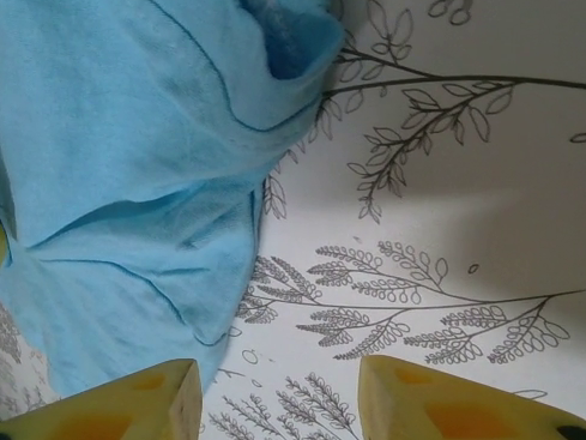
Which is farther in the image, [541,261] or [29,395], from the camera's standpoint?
[29,395]

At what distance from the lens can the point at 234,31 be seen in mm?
93

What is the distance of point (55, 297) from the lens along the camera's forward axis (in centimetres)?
21.1

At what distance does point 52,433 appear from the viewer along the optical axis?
2.54 inches

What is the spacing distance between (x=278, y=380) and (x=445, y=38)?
118 millimetres

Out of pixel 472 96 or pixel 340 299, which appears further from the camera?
pixel 340 299

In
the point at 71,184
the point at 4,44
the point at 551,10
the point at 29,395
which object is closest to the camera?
the point at 551,10

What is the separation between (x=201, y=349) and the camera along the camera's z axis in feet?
0.550

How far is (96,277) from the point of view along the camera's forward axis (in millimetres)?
174

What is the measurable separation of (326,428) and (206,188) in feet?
0.290

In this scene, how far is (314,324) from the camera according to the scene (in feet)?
0.449

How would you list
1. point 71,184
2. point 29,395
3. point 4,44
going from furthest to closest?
point 29,395, point 71,184, point 4,44

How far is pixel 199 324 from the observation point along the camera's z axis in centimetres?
15.8

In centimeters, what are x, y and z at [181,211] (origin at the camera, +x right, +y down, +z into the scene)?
(-3.2, -0.2, 13.3)

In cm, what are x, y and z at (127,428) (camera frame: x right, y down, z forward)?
(-2.4, 3.0, 6.8)

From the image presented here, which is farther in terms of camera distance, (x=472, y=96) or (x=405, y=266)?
(x=405, y=266)

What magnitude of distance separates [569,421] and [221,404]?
0.474 feet

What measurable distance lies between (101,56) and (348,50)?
6.6 centimetres

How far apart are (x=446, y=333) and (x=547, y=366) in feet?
0.070

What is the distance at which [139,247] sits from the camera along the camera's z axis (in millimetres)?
145

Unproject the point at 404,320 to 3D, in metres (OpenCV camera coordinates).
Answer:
(0.028, 0.025, 0.118)

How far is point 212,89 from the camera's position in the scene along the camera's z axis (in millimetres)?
103
